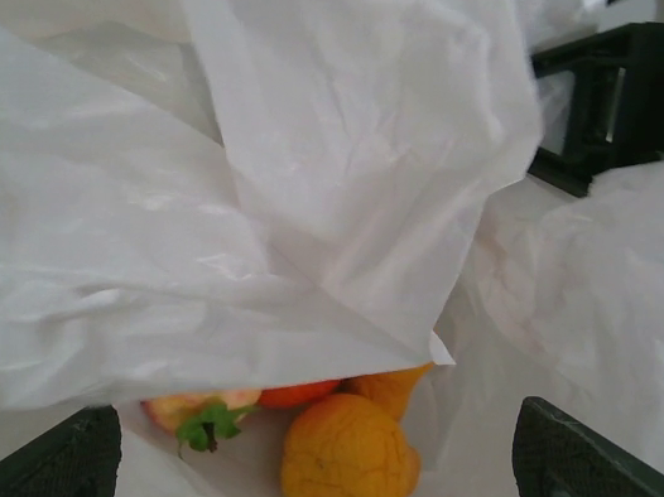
[INFO] point (596, 163) observed depth: 20.2 cm
[INFO] direct distance point (364, 449)–point (588, 184): 15.3 cm
[INFO] distance camera to point (588, 184): 20.8 cm
